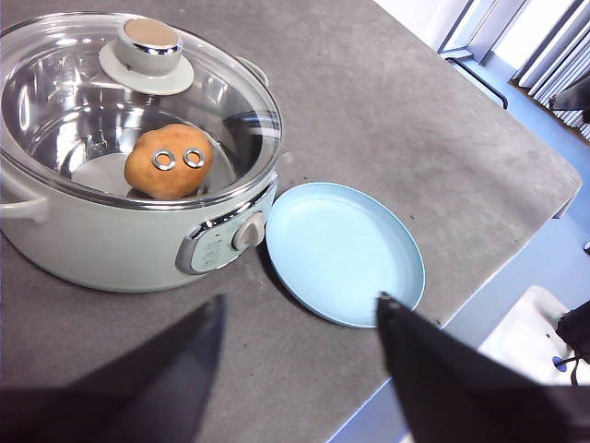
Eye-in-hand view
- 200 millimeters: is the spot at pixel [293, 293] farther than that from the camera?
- Yes
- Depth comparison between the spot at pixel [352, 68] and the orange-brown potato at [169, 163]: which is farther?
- The spot at pixel [352, 68]
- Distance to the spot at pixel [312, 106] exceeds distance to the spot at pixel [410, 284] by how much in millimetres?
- 191 millimeters
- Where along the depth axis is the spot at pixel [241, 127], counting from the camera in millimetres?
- 433 millimeters
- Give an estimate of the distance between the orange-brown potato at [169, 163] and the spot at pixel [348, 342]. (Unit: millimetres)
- 248 millimeters
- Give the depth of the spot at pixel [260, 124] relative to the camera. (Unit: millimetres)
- 406 millimeters
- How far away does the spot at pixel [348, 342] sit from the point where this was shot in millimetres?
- 432 millimeters
